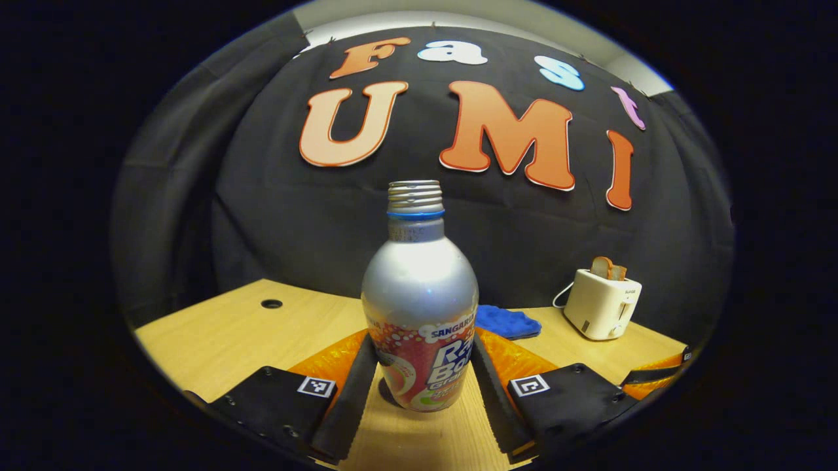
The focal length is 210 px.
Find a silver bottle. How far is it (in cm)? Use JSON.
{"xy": [419, 294], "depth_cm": 8.4}
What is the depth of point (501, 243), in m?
0.47
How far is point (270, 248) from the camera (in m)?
0.48
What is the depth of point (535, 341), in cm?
33.5
